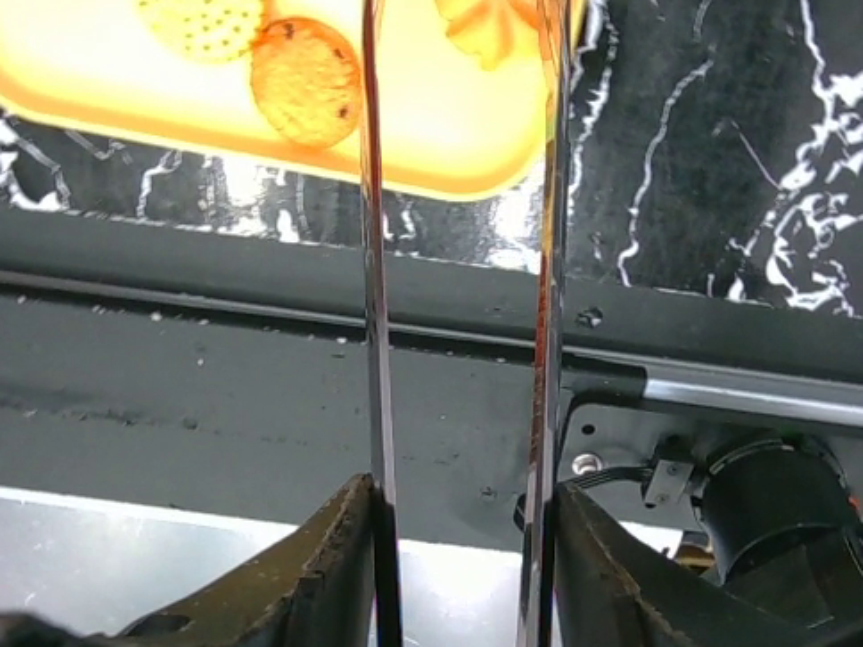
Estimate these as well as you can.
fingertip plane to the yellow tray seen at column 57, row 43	183 mm
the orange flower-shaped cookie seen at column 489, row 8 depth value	230 mm
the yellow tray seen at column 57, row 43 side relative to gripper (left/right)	left
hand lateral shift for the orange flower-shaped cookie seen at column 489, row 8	right 7 mm
